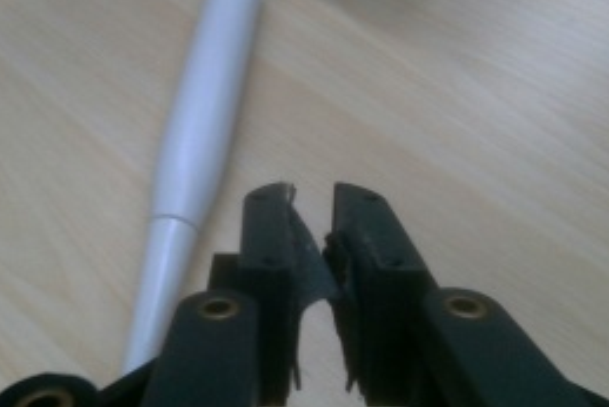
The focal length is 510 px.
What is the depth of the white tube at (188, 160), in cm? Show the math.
Physical size ≈ 2.2 cm
Opposite edges: (161, 154), (222, 169)
Apparent size = √((222 - 161)² + (169 - 154)²) = 63 px
Depth = focal length · physical size / apparent size = 510 · 2.2 / 63 = 17.8 cm
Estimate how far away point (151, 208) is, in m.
0.167
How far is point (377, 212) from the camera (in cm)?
9.2
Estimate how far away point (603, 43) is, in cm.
24.7
